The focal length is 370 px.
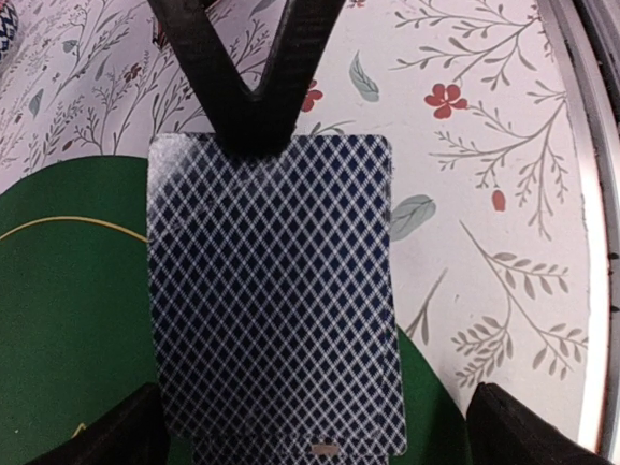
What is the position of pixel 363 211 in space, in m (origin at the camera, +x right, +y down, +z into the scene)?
(0.013, -0.005, 0.090)

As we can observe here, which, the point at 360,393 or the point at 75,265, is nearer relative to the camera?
the point at 360,393

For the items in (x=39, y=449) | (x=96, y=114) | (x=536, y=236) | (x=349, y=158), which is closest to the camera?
(x=349, y=158)

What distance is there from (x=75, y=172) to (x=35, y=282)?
0.068 metres

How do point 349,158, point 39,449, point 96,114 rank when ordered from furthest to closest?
point 96,114 → point 39,449 → point 349,158

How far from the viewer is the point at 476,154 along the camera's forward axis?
131 millimetres

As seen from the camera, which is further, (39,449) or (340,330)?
(39,449)

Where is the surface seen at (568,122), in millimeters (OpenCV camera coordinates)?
(110, -46, 124)

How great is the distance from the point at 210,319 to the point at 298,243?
30 mm

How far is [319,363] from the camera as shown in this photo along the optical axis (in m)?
0.092

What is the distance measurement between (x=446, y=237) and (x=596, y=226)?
0.231 feet

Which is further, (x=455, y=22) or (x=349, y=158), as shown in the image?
(x=455, y=22)

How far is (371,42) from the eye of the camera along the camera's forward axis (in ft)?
0.522

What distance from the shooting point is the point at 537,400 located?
100mm

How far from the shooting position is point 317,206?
8.9cm

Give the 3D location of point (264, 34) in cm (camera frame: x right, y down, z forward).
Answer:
(-2.5, -10.7, 17.8)

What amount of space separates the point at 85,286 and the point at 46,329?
0.039 meters

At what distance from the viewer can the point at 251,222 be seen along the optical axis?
0.289 feet

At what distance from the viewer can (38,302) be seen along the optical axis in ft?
0.535

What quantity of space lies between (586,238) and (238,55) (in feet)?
0.605

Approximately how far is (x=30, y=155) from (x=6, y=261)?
0.258ft

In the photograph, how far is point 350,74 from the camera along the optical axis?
15.6 centimetres

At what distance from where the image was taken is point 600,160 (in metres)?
0.136
